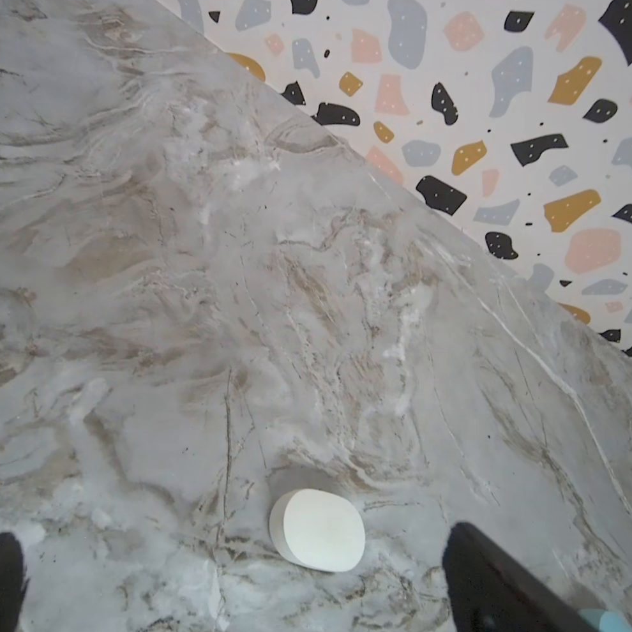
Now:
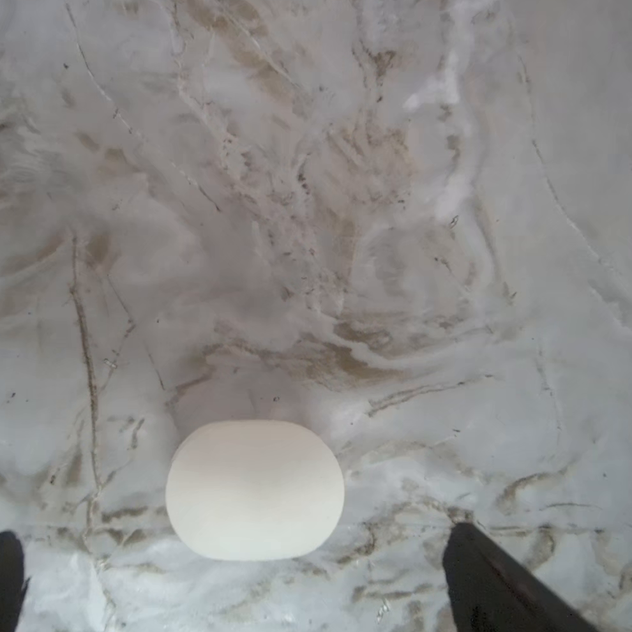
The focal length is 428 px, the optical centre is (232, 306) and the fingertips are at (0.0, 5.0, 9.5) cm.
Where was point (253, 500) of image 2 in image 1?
[328, 535]
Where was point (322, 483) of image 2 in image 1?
[356, 536]
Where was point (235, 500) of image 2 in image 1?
[316, 531]
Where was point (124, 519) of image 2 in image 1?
[236, 543]
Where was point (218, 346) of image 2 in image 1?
[294, 450]
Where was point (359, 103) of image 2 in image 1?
[364, 346]
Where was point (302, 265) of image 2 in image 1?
[336, 419]
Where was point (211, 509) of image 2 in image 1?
[307, 536]
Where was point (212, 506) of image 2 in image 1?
[307, 534]
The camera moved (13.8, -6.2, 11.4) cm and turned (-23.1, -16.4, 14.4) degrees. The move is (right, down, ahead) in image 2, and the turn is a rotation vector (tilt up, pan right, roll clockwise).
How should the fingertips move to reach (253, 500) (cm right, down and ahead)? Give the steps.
Same point in image 1: (328, 535)
Lens distortion: small
Corrected for the turn = (328, 535) rotated by (23.1, 16.4, -14.4) degrees = (485, 313)
Shift in x = 485 - 253 = 232 px
Pixels from centre = 485 - 232 = 253 px
Depth = (focal length × move right - pixels from centre × move ahead) / shift = (428 × 13.8 - 253 × 11.4) / 232 = (5906.4 - 2884.2) / 232 = 3022.2 / 232 = 13.0 cm
Right of the camera ≈ 0.6 cm
Down from the camera ≈ 5.5 cm
Offset = (right, down, depth) - fingertips = (0.6, 5.5, 13.0) - (0.0, 5.0, 9.5) = (0.6, 0.5, 3.5) cm
Would closing now pinch that exact spot? no
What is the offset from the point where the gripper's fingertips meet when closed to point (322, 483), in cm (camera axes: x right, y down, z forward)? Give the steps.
Same point in image 1: (356, 536)
Lens distortion: small
Corrected for the turn = (356, 536) rotated by (23.1, 16.4, -14.4) degrees = (517, 309)
Shift in x = 517 - 322 = 195 px
Pixels from centre = 517 - 232 = 285 px
Depth = (focal length × move right - pixels from centre × move ahead) / shift = (428 × 13.8 - 285 × 11.4) / 195 = (5906.4 - 3249) / 195 = 2657.4 / 195 = 13.6 cm
Right of the camera ≈ 2.8 cm
Down from the camera ≈ 5.3 cm
Offset = (right, down, depth) - fingertips = (2.8, 5.3, 13.6) - (0.0, 5.0, 9.5) = (2.8, 0.3, 4.1) cm
Would closing now pinch that exact spot? no
